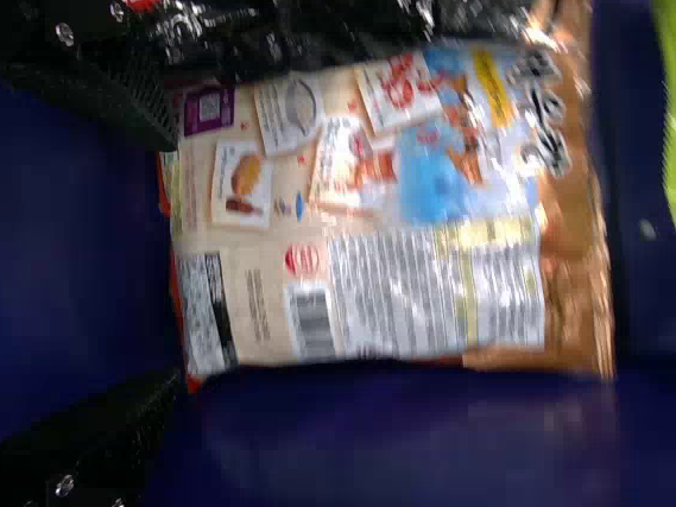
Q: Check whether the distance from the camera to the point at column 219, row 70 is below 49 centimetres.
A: Yes.
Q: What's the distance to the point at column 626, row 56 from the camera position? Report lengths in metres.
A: In camera coordinates, the point at column 626, row 56 has a depth of 0.206 metres.
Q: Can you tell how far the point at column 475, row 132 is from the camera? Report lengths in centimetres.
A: Seen from the camera, the point at column 475, row 132 lies at a depth of 19.4 centimetres.
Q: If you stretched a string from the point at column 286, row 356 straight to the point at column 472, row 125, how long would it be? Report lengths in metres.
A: The point at column 286, row 356 and the point at column 472, row 125 sit about 0.133 metres from each other.
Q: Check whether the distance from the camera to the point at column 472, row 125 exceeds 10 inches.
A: No.
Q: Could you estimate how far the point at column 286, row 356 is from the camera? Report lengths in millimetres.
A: The point at column 286, row 356 lies at roughly 221 millimetres from the camera.
